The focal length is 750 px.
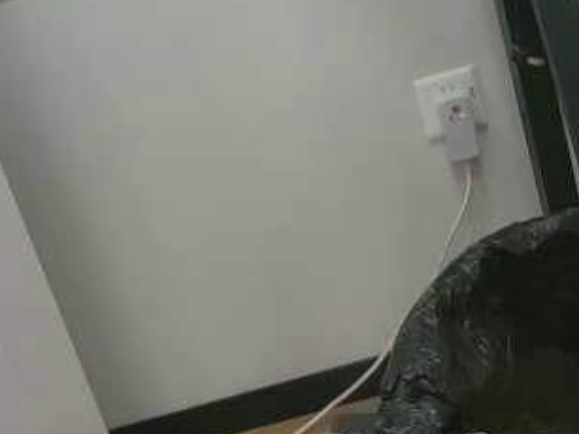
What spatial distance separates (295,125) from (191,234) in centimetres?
21.8

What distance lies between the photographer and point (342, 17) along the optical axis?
101.8 centimetres

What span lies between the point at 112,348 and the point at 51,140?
31.5cm

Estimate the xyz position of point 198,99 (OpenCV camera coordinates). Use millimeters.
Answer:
(-123, -161, 1052)

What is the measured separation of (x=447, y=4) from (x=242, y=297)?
1.657 feet

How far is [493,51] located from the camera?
1014 mm

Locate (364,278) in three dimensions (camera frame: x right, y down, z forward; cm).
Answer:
(11.1, 9.1, 108.6)

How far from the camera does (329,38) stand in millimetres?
1024

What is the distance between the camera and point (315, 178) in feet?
3.486

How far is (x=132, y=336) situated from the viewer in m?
1.127

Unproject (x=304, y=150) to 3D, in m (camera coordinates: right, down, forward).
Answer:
(0.022, -0.093, 1.056)

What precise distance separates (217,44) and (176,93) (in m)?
0.089

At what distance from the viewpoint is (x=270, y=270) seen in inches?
43.04

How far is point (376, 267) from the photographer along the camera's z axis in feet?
3.550

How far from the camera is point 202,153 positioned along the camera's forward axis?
3.499 ft

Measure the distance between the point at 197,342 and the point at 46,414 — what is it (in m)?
0.390

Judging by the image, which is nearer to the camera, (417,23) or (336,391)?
(417,23)

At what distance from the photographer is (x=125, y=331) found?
1126 mm

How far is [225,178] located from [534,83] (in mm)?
442
